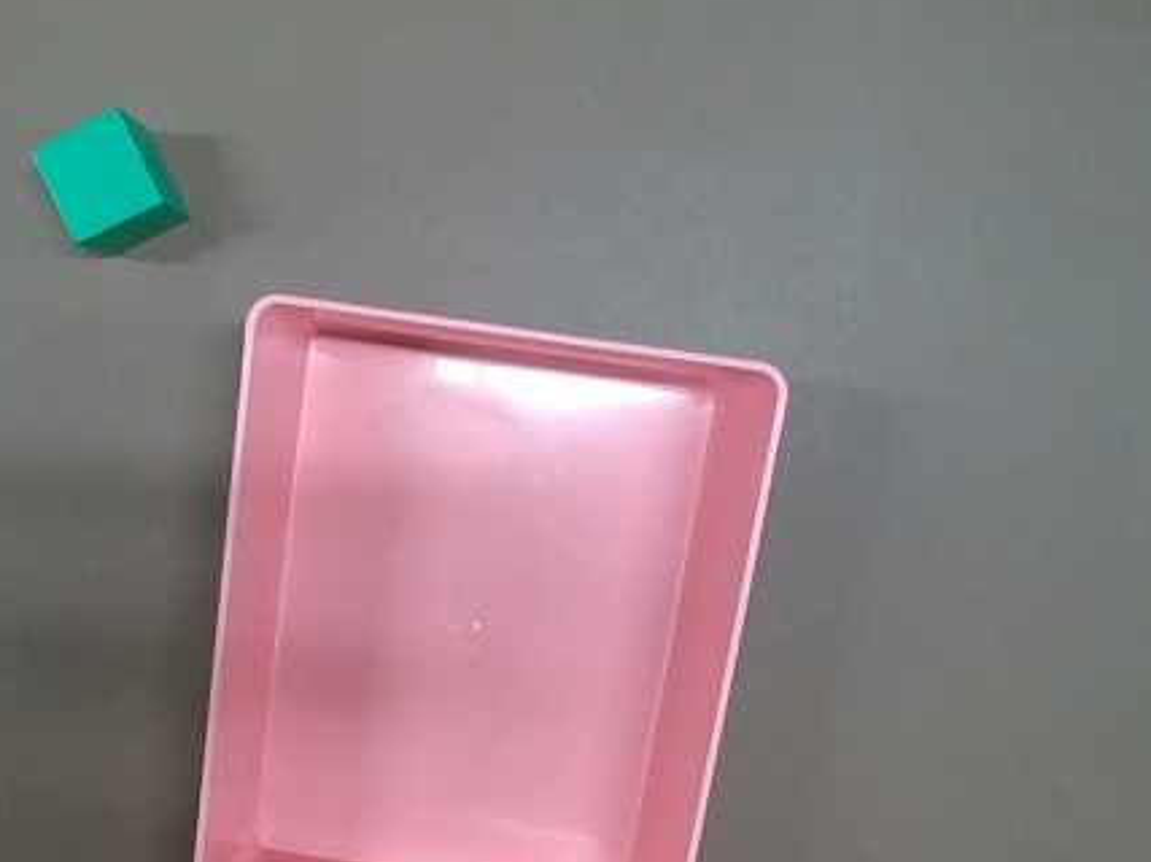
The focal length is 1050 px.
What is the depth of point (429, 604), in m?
0.585
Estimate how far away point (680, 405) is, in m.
0.559
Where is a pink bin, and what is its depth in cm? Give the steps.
Location: (227, 661)
Opposite edges: (220, 622), (730, 694)
Size in pixels = sqrt((730 - 220)**2 + (694 - 622)**2) = 515 px
Physical size ~ 24.5 cm
Depth = focal length * physical size / size in pixels = 1050 * 24.5 / 515 = 50.0 cm
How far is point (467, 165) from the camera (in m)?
0.543
